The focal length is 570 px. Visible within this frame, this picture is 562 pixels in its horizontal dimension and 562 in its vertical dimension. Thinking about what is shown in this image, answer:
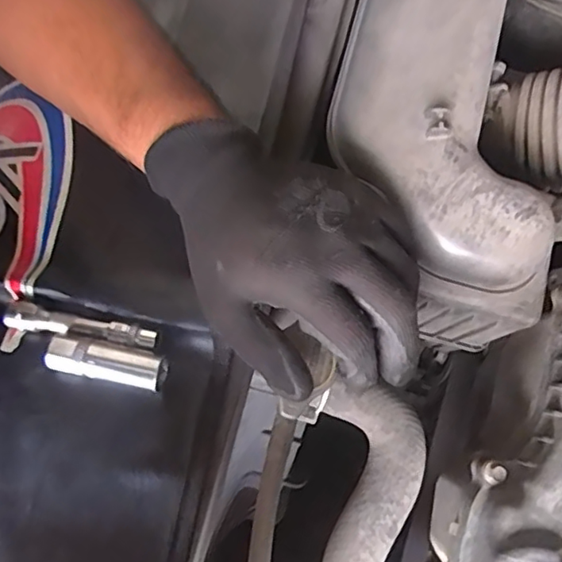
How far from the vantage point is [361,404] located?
0.41 metres

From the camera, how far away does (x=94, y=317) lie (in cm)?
34.0

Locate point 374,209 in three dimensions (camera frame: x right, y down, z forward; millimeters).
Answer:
(47, -36, 288)

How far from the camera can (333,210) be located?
0.930 ft

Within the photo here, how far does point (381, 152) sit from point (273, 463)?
0.19 metres

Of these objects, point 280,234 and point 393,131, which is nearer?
point 280,234

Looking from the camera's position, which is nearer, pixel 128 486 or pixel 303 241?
pixel 303 241

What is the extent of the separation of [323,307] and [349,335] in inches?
0.72

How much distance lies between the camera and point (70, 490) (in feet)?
1.03

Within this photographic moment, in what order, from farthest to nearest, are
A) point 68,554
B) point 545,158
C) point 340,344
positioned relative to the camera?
point 545,158 → point 68,554 → point 340,344

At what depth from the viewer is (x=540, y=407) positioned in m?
0.39

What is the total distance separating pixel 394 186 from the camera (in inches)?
12.71

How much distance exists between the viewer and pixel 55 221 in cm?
36.2

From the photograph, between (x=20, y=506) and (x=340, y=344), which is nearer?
(x=340, y=344)

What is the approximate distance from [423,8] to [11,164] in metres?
0.28

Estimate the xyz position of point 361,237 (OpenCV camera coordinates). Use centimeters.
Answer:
(4.0, -2.1, 28.0)

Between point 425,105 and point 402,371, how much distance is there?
0.501ft

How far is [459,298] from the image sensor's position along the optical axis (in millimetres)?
343

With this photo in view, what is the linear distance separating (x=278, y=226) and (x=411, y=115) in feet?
0.38

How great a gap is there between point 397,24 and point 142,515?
12.75 inches

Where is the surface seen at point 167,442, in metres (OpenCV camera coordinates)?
(-0.065, 0.093, 0.328)

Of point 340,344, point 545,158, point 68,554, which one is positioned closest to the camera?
point 340,344

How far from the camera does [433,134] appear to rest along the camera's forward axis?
321 mm
